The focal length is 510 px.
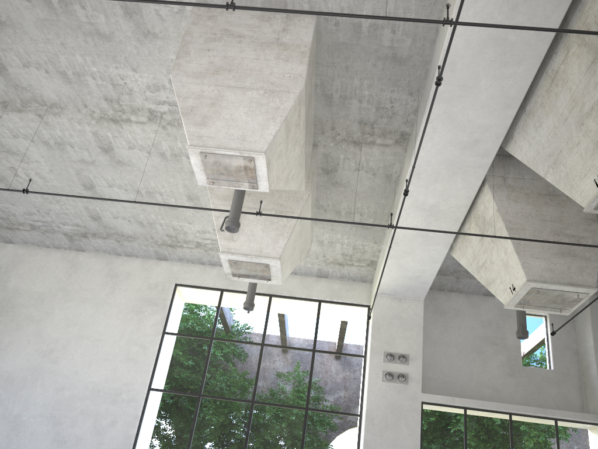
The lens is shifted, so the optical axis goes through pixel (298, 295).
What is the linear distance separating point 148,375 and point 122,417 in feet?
4.33

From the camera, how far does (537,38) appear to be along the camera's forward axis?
6.96 meters

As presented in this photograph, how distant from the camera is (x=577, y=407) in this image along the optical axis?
1391cm

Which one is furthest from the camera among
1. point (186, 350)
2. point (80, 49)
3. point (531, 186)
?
point (186, 350)

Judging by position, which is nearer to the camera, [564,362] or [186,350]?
[564,362]

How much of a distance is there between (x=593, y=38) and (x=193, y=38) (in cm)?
543

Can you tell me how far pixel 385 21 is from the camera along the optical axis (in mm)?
7836

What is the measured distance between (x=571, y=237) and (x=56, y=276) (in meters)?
14.0

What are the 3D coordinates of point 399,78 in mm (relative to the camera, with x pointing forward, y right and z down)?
(8745, 1707, -3700)

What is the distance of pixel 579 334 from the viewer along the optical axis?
14.7m

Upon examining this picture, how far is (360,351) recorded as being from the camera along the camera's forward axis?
35537 millimetres

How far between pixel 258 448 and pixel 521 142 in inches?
799

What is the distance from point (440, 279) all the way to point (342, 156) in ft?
18.9

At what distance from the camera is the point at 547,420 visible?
30030 mm

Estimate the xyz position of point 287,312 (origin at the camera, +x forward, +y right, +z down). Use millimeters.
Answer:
(30101, -703, 971)

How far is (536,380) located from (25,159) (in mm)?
14400

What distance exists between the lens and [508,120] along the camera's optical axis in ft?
27.2

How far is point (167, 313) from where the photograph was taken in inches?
599

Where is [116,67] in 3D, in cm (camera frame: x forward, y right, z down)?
(932, -332, -415)

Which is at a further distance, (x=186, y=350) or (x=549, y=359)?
(x=186, y=350)

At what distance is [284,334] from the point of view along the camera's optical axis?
107 feet

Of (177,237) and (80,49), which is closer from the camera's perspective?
(80,49)

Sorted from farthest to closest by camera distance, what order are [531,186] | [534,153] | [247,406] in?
[247,406] → [531,186] → [534,153]
